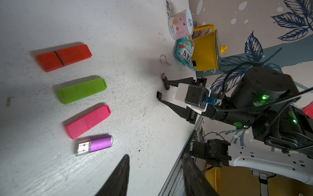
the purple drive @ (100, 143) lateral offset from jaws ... left: 7.9 centimetres
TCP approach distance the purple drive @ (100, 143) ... 4.9 centimetres
